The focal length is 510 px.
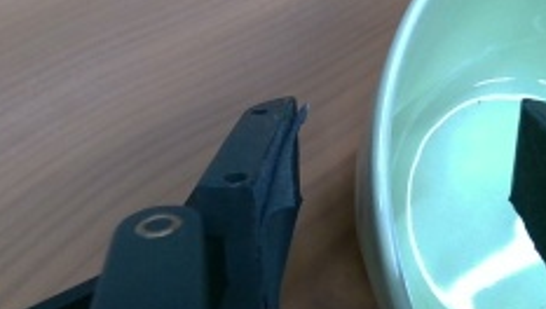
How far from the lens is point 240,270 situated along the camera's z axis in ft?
0.25

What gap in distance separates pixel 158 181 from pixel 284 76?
0.04 metres

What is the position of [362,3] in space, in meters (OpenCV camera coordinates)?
(0.027, -0.046, 0.151)

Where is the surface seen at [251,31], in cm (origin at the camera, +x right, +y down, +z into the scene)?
(-0.6, -3.5, 14.5)

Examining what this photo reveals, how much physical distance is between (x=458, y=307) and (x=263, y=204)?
8.6 cm

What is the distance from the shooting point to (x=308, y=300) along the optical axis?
0.13m

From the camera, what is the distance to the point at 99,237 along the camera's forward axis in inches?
5.15

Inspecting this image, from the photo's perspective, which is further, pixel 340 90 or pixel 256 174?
pixel 340 90

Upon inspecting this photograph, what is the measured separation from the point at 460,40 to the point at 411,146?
3.2 centimetres

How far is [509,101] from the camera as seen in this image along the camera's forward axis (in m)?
0.15

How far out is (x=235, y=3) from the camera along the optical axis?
0.15 metres

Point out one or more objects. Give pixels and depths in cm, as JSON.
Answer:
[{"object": "brown wooden tray", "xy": [97, 45], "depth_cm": 13.9}]

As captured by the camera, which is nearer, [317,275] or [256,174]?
[256,174]

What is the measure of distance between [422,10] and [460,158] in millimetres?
72

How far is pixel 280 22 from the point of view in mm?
147

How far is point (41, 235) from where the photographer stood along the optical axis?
0.13 meters

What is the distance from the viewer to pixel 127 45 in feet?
0.46
